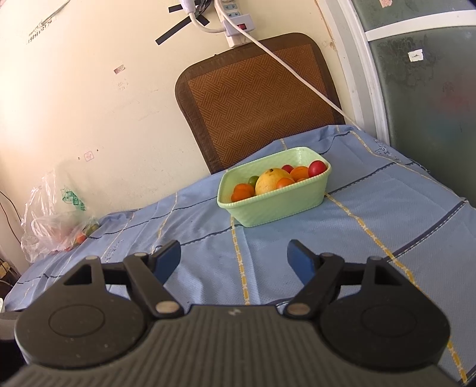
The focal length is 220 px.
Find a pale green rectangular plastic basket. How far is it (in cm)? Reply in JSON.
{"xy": [296, 198], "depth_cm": 29.1}
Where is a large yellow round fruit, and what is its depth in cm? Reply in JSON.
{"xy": [267, 182], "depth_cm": 32.3}
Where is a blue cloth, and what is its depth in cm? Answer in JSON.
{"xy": [384, 207], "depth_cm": 23.9}
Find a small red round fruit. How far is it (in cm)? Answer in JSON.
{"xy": [318, 167], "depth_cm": 28.7}
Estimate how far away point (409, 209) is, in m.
0.21
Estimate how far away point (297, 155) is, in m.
0.42
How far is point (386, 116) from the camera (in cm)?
41.1
